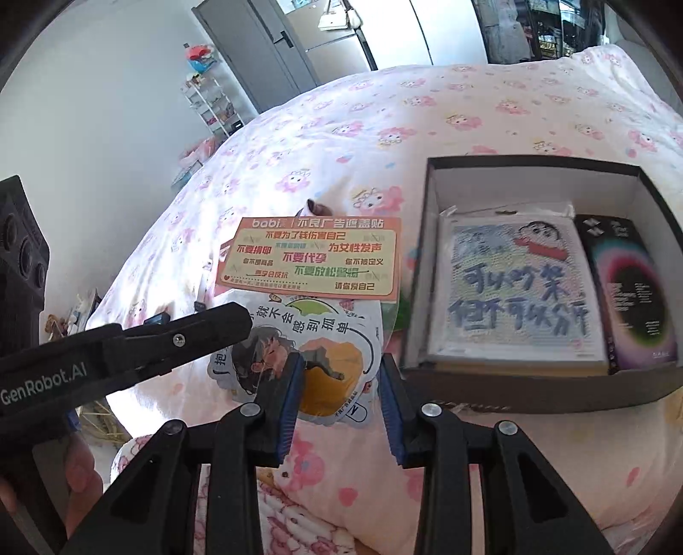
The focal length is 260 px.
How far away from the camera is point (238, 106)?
211.4cm

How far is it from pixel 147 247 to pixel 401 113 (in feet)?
2.719

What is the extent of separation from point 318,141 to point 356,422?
0.642m

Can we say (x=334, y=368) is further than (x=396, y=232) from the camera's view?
No

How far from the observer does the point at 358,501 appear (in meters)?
0.180

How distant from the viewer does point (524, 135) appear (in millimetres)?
356

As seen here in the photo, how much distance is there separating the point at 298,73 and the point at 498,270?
2.716 metres

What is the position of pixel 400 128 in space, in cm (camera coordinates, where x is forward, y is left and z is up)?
(48.3, -13.8, 35.9)

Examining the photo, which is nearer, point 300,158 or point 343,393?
point 343,393

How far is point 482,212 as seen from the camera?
265mm

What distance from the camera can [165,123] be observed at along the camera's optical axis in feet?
5.192

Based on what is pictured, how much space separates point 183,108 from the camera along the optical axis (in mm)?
1670

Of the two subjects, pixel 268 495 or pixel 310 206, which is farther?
pixel 310 206

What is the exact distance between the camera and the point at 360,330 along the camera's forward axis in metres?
0.128

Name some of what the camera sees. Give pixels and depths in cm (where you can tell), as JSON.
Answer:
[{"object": "orange card", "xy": [312, 256], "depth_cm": 14.9}, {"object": "black box", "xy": [534, 393], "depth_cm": 12.5}, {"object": "dark book", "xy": [632, 295]}]

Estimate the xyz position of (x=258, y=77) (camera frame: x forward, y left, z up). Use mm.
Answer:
(1975, 822, 2246)

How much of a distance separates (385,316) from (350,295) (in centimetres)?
2.1

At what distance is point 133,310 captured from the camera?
18.57 inches
